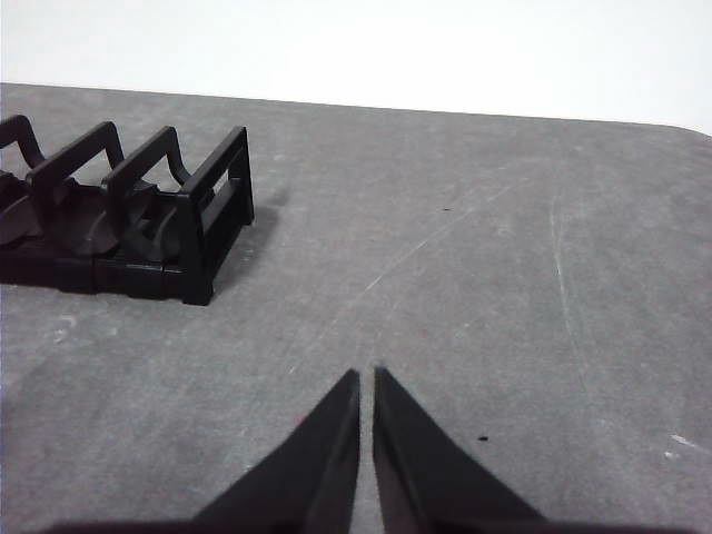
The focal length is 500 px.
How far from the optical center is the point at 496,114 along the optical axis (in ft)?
2.28

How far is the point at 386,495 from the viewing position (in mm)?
103

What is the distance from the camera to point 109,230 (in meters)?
0.34

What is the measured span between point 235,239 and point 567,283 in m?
0.25

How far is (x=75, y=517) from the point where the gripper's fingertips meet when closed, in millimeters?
163

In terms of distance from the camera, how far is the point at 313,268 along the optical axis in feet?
1.19

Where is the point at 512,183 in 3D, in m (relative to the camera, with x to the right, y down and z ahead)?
(0.149, -0.084, 0.510)

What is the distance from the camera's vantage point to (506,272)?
374 mm

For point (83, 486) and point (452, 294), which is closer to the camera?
point (83, 486)

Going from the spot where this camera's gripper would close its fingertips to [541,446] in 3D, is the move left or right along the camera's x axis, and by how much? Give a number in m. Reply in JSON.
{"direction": "right", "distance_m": 0.085}

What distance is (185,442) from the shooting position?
23.9cm

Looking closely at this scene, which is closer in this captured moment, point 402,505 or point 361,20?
point 402,505

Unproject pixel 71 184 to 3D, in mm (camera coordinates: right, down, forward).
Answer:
(-231, -64, 397)

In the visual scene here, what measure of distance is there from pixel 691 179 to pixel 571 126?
0.18m

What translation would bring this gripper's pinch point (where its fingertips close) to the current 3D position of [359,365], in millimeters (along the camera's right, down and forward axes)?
(-4, 28, 163)

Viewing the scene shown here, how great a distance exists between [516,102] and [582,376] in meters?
0.49

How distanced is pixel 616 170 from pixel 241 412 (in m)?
0.48

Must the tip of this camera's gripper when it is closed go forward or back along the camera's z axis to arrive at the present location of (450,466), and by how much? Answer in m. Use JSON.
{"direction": "back", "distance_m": 0.045}

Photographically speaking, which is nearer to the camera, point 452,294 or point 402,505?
point 402,505

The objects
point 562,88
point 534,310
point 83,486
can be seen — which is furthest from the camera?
point 562,88

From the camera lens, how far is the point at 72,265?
0.32m

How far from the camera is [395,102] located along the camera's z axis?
69.1 cm

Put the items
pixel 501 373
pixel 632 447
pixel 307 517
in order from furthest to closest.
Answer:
pixel 501 373 > pixel 632 447 > pixel 307 517

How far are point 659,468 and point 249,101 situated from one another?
0.62 meters

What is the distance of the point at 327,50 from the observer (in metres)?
0.66

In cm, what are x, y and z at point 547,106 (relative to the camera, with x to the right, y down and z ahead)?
(24.8, -21.6, 68.4)

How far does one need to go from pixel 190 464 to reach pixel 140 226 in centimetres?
16.8
